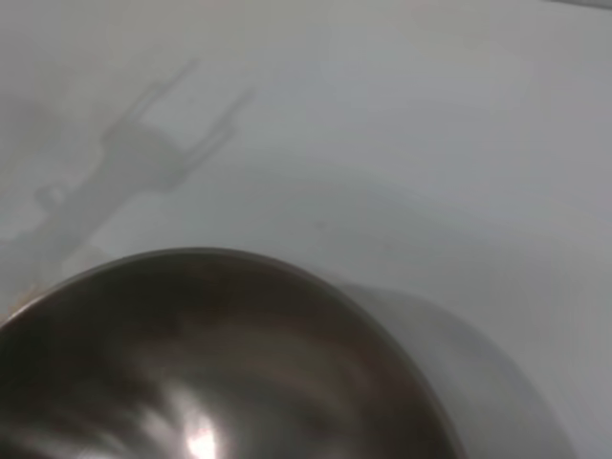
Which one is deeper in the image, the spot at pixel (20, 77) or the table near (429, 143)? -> The spot at pixel (20, 77).
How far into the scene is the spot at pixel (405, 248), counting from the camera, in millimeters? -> About 284 mm.
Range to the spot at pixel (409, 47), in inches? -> About 13.4 in.
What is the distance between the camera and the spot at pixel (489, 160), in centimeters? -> About 29.2 cm.
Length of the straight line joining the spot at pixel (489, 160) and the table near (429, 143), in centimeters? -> About 3.2 cm.
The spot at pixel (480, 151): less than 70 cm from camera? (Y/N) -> Y.
